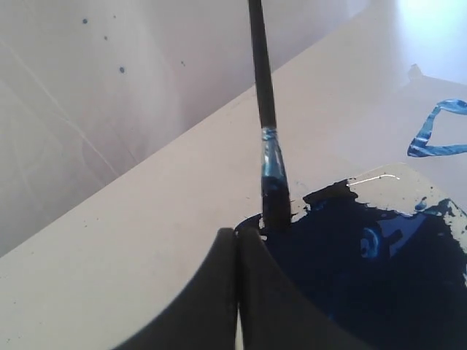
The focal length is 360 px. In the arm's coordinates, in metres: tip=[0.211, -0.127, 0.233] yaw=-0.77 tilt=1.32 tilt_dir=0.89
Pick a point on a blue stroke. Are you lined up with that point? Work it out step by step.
Blue stroke: at (419, 149)
Going straight down, the gripper lands: below the picture
Gap right in the picture ≈ 0.175 m
Gap up in the picture ≈ 0.314 m
Picture right, in the arm's axes = (cos(yaw), sin(yaw)) = (cos(-0.77), sin(-0.77)) = (0.718, -0.696)
Picture up, in the arm's axes = (-sin(yaw), cos(yaw)) = (0.696, 0.718)
Move = gap right * picture right + gap up * picture up = 0.175 * (0.718, -0.696) + 0.314 * (0.696, 0.718) = (0.344, 0.104) m
Goal = tip + move = (0.211, -0.127) + (0.344, 0.104) = (0.555, -0.023) m
Length of the move = sqrt(0.344^2 + 0.104^2) = 0.359 m
Lined up (within 0.02 m)? 0.359 >= 0.02, so no
